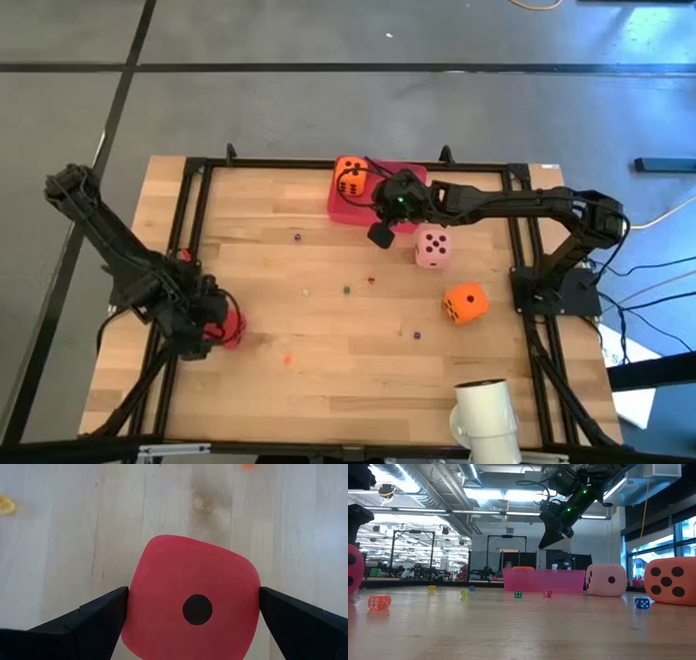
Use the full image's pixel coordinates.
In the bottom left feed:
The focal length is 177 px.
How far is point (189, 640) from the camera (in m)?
0.099
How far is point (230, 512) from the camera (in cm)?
17.3
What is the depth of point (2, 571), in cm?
15.1
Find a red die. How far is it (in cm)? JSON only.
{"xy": [191, 602], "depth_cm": 10.0}
